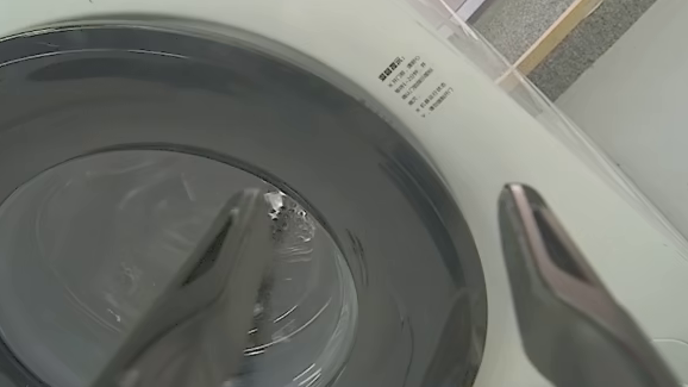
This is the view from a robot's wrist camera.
The difference in camera distance, the spot at (x=124, y=293) minus the spot at (x=382, y=298), is 0.070 m.
The difference in camera distance, the spot at (x=583, y=81) minus the spot at (x=220, y=54), is 0.716 m.
The difference in camera distance, the spot at (x=551, y=14) minus the spot at (x=327, y=95), is 0.672 m.
The camera is separated from the spot at (x=561, y=19) by 1.004 m.
The vector from the spot at (x=124, y=293) to the spot at (x=220, y=54) has a length of 0.278 m.
